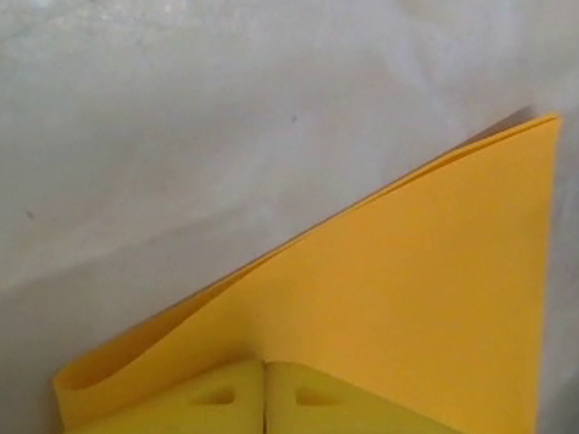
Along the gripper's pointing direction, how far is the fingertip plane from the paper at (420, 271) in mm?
24
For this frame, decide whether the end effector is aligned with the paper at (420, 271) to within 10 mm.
no
